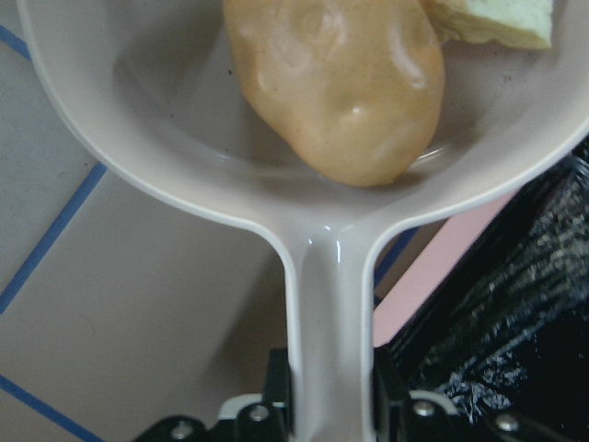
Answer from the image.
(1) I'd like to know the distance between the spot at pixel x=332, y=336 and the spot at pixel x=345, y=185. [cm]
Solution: 7.3 cm
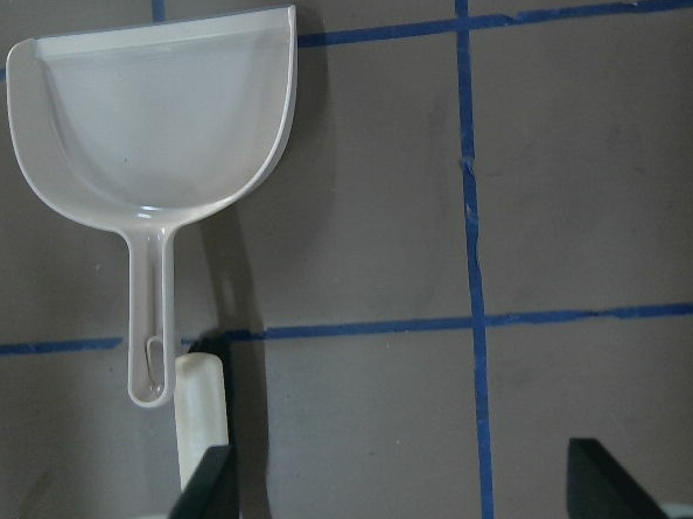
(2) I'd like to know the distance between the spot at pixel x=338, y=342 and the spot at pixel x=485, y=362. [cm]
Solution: 12.2 cm
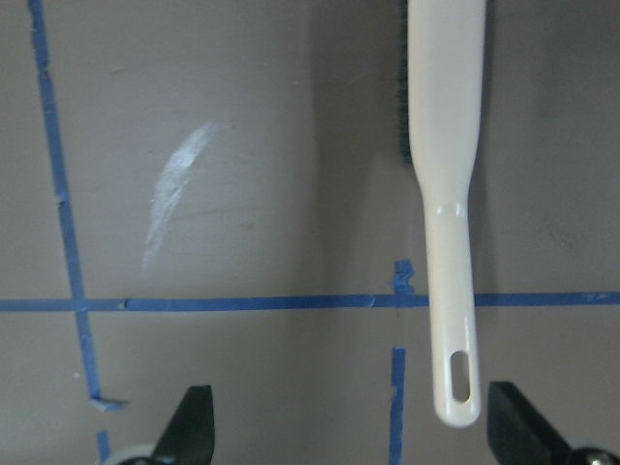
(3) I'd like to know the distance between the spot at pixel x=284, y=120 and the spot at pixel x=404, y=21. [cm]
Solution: 9.6 cm
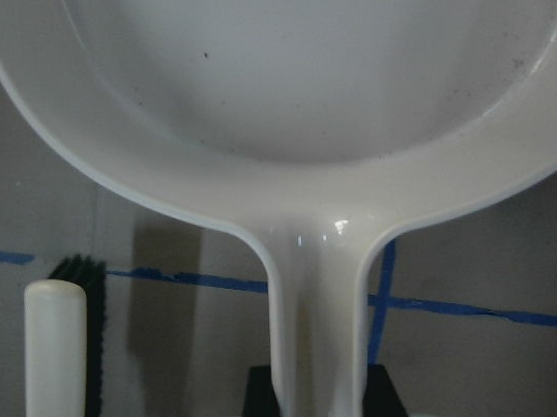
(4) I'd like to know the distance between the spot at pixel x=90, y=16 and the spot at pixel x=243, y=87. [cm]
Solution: 7.1 cm
